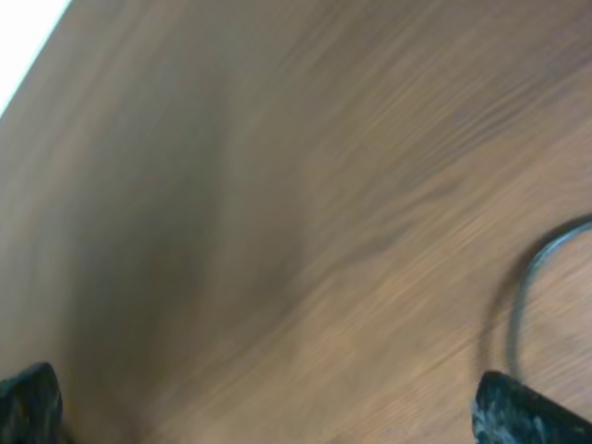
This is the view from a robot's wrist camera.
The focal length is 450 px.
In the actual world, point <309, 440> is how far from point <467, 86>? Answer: approx 252 millimeters
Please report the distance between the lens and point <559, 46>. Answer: Somewhere near 263 millimeters.
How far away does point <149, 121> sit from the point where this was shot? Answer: Around 408 millimeters.
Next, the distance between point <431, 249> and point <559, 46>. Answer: It comes to 134 millimeters.
